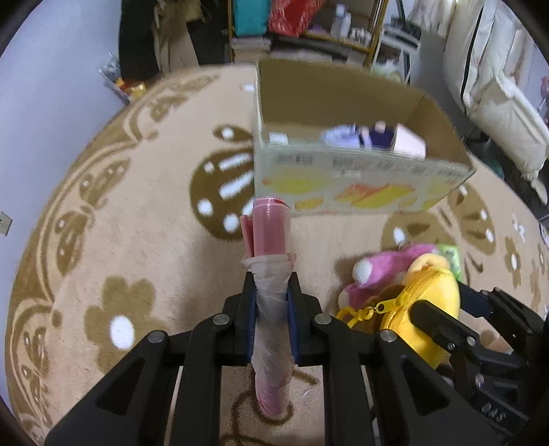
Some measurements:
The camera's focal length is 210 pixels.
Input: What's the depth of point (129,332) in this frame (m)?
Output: 0.156 m
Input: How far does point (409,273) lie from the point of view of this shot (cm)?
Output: 12.8 cm
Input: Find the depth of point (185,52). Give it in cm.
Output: 71.4 cm
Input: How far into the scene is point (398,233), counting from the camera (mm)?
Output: 233 mm
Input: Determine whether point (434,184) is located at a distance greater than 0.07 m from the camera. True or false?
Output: True
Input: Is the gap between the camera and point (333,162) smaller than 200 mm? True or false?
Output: True
